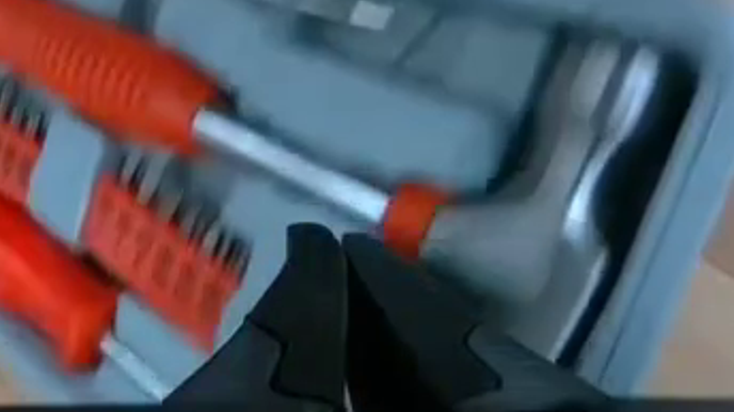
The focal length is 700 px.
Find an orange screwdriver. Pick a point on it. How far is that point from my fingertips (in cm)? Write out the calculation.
Where the fingertips would meet: pixel (347, 266), depth: about 10.9 cm
Orange screwdriver: pixel (33, 276), depth: about 16.3 cm
Forward = object depth - fingertip depth = 16.3 - 10.9 = 5.4 cm
Right of the fingertips: about -6.8 cm
Down from the fingertips: about 1.2 cm
Straight-line distance = sqrt(forward^2 + right^2 + down^2) = sqrt(5.4^2 + (-6.8)^2 + 1.2^2) = 8.8 cm
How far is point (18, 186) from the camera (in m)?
0.176
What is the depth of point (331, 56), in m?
0.127
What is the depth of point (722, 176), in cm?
8.7
